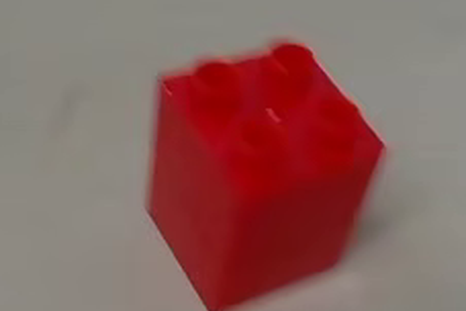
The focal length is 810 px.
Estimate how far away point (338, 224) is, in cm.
14.8
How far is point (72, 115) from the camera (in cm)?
17.5
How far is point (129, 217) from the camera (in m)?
0.16
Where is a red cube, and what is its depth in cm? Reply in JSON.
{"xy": [258, 174], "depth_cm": 13.0}
